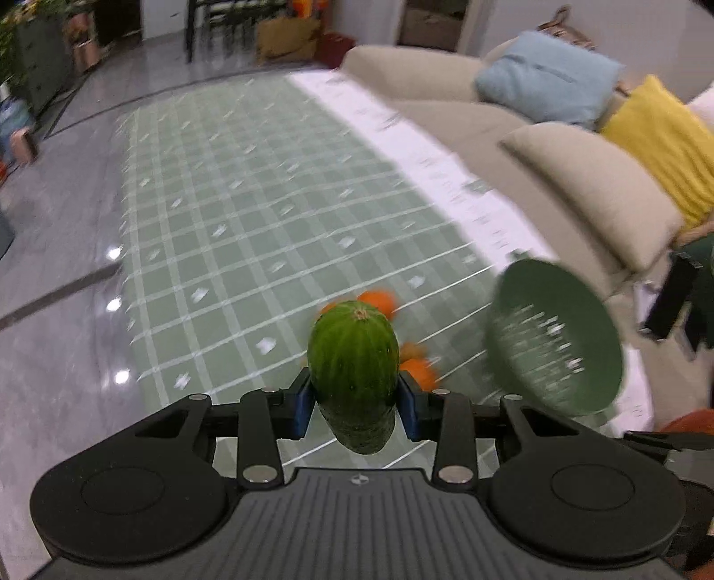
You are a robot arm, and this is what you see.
Question: Length of the straight line joining the point at [525, 179] and the point at [567, 117]? In centimetres, please.
Answer: Approximately 43.6 cm.

Question: camera to the point at [522, 234] distance pls
In centimetres, please.
Answer: Approximately 51.3 cm.

Question: The point at [525, 179] vs the point at [408, 462], which is nearer the lens?
Answer: The point at [408, 462].

Question: distance camera the point at [218, 395]
In centimetres, please.
Answer: Approximately 29.8 cm.

Question: Depth estimate for the point at [495, 329], please. In centimetres, please.
Answer: Approximately 29.6 cm.

Question: farther from camera: the point at [567, 117] or the point at [256, 263]?
Answer: The point at [567, 117].

Question: Tell me how far it is between the point at [408, 462] and the point at [522, 234]. In centimetres, please.
Answer: Approximately 41.6 cm.

